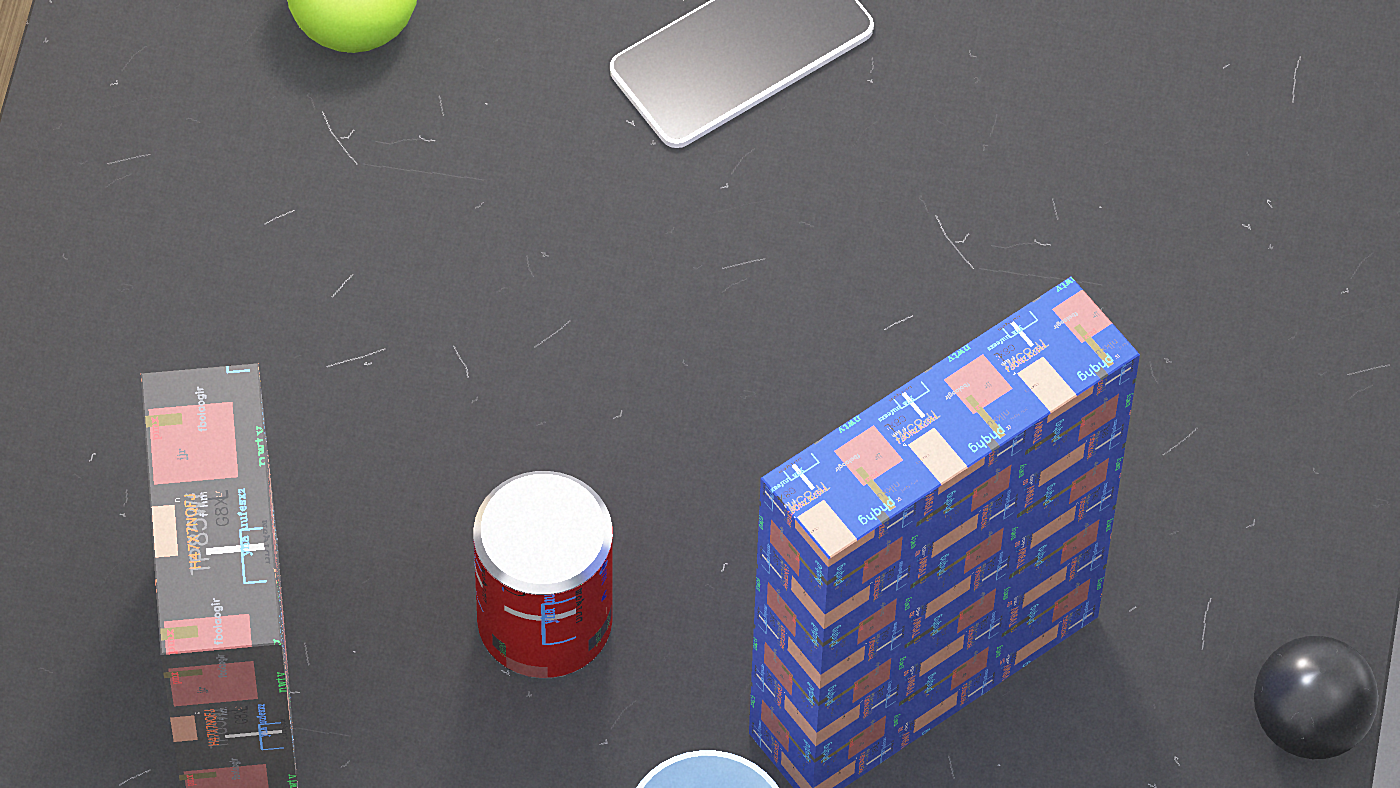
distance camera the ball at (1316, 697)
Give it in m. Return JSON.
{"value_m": 3.19}
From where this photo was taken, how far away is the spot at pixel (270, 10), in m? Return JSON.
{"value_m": 3.47}
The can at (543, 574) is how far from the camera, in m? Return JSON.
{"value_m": 3.17}
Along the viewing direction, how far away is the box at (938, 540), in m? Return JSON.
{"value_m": 3.04}
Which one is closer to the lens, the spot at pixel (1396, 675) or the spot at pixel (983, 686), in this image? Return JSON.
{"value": "spot at pixel (983, 686)"}
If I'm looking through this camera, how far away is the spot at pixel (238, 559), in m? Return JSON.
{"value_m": 3.07}
